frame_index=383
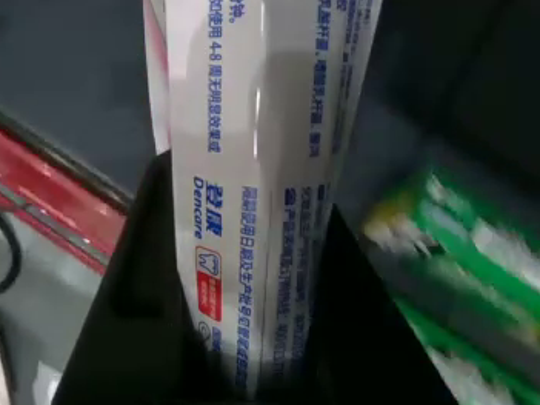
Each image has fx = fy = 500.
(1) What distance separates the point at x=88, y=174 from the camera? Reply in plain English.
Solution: Estimated at 26.4 centimeters.
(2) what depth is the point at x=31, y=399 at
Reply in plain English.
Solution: It's roughly 102.3 centimeters from the lens.
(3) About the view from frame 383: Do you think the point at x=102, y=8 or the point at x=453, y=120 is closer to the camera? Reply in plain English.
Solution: The point at x=102, y=8, by the look of it.
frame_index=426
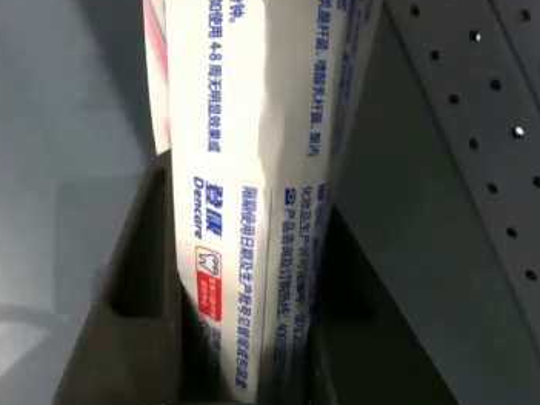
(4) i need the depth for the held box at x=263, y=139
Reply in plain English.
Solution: Roughly 6.7 centimeters.
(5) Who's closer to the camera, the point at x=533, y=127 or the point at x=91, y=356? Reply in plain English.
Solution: Going with the point at x=91, y=356.
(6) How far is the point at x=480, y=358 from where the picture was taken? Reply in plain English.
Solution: 29.7 centimeters.
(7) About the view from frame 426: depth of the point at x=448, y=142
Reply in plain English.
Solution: Looks like 30.5 centimeters.
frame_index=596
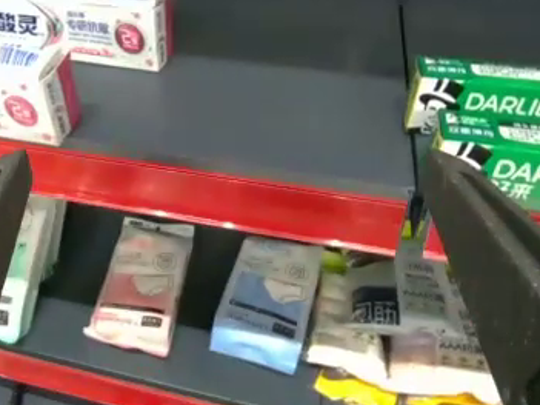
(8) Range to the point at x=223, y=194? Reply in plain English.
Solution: It's roughly 36.3 centimeters from the lens.
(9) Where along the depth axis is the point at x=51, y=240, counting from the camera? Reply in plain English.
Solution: Approximately 74.5 centimeters.
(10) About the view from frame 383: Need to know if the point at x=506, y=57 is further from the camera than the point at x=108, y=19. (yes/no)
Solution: yes
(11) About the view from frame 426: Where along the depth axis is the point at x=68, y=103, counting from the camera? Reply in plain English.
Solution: 20.9 centimeters or so.
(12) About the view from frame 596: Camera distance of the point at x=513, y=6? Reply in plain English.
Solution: About 57.1 centimeters from the camera.
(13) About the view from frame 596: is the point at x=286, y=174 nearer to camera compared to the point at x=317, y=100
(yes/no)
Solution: yes
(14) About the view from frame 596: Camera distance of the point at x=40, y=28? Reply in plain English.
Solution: 43.1 centimeters from the camera.
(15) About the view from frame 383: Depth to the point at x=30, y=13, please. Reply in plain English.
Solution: 26.9 centimeters or so.
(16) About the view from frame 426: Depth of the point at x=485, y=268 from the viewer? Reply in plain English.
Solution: That's 30.8 centimeters.
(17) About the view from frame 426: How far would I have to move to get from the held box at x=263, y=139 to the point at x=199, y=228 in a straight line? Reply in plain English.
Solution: About 1.8 centimeters, straight-line.
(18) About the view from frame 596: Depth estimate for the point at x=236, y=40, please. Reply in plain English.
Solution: I'd say 49.5 centimeters.
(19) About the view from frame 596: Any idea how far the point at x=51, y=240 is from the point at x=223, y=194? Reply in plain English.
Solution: Roughly 49.2 centimeters in a straight line.
